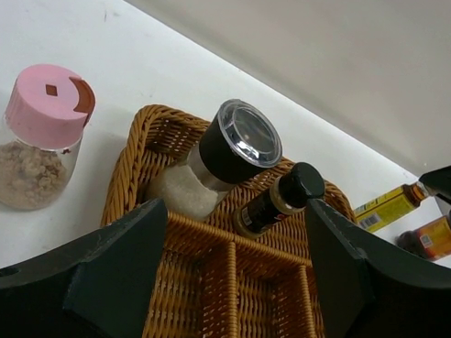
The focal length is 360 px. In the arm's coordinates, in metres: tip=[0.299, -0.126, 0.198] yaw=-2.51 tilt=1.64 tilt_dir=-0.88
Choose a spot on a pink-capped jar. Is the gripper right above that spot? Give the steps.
Pink-capped jar: at (41, 136)
Where the gripper would land: (86, 333)
Gap right in the image ~ -0.082 m
Gap up in the image ~ 0.080 m
Image right, in the arm's axes = (cos(yaw), sin(yaw)) = (cos(-2.51), sin(-2.51)) = (-0.807, -0.590)
Image up, in the arm's axes = (-sin(yaw), cos(yaw)) = (0.590, -0.807)
Move = gap right * image right + gap up * image up = -0.082 * (-0.807, -0.590) + 0.080 * (0.590, -0.807) = (0.113, -0.016) m
New position = tip + move = (0.299, -0.126) + (0.113, -0.016) = (0.412, -0.142) m
Length of the move = sqrt(0.113**2 + (-0.016)**2) = 0.114 m
Lined up (within 0.02 m)? 0.114 >= 0.02, so no
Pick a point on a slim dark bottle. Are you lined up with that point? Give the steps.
Slim dark bottle: at (280, 200)
Where the gripper would land: (86, 333)
Gap right in the image ~ 0.120 m
Gap up in the image ~ 0.127 m
Image right, in the arm's axes = (cos(yaw), sin(yaw)) = (cos(-2.51), sin(-2.51)) = (-0.807, -0.590)
Image up, in the arm's axes = (-sin(yaw), cos(yaw)) = (0.590, -0.807)
Move = gap right * image right + gap up * image up = 0.120 * (-0.807, -0.590) + 0.127 * (0.590, -0.807) = (-0.022, -0.173) m
New position = tip + move = (0.299, -0.126) + (-0.022, -0.173) = (0.277, -0.299) m
Length of the move = sqrt((-0.022)**2 + (-0.173)**2) = 0.174 m
Lined up (within 0.02 m)? 0.174 >= 0.02, so no
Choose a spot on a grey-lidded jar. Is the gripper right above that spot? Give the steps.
Grey-lidded jar: at (225, 149)
Where the gripper would land: (86, 333)
Gap right in the image ~ 0.026 m
Gap up in the image ~ 0.099 m
Image right, in the arm's axes = (cos(yaw), sin(yaw)) = (cos(-2.51), sin(-2.51)) = (-0.807, -0.590)
Image up, in the arm's axes = (-sin(yaw), cos(yaw)) = (0.590, -0.807)
Move = gap right * image right + gap up * image up = 0.026 * (-0.807, -0.590) + 0.099 * (0.590, -0.807) = (0.037, -0.095) m
New position = tip + move = (0.299, -0.126) + (0.037, -0.095) = (0.336, -0.221) m
Length of the move = sqrt(0.037**2 + (-0.095)**2) = 0.102 m
Lined up (within 0.02 m)? 0.102 >= 0.02, so no
